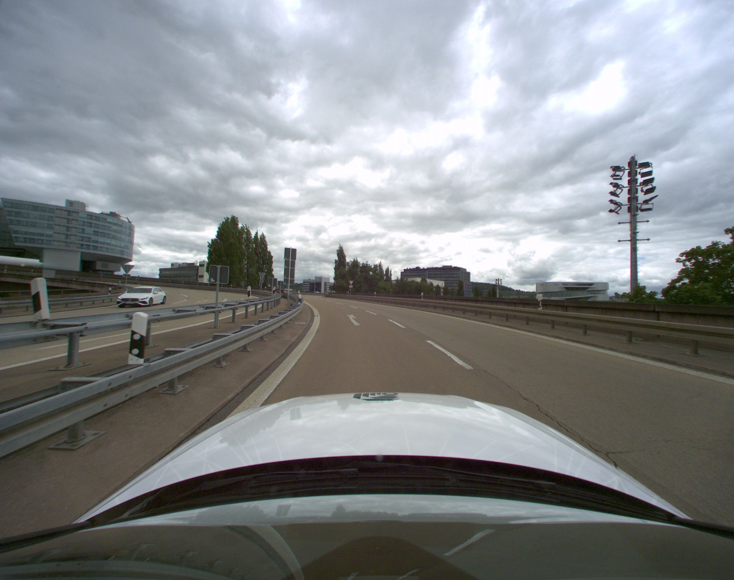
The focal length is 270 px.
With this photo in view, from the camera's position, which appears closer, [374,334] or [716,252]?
[374,334]

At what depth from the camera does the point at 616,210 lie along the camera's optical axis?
78.5 feet

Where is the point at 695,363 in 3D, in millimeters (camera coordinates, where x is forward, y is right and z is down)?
(5103, 6012, 1372)

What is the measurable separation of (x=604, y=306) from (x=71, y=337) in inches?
496

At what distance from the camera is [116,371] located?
3555 millimetres

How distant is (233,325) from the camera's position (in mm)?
8567

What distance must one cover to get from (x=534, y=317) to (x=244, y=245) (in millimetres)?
76797

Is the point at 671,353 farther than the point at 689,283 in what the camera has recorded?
No

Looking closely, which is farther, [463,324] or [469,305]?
[469,305]

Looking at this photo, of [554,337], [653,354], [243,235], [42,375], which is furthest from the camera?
[243,235]

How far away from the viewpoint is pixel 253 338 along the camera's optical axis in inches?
240

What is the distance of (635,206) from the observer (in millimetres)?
23412

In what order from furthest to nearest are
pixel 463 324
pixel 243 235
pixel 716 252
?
pixel 243 235 > pixel 716 252 > pixel 463 324

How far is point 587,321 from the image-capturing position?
8.00 metres

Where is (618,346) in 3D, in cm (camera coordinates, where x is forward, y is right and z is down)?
(674, 606, 140)

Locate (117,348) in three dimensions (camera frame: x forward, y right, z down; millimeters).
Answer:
(5151, -4773, 1114)

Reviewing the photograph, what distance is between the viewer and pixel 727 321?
5991mm

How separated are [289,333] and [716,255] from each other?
21.2m

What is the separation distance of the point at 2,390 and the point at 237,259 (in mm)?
59806

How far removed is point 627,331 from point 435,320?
7.56m

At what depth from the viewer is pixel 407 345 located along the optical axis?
7624mm

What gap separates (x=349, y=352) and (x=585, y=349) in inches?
228

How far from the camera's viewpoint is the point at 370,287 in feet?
189
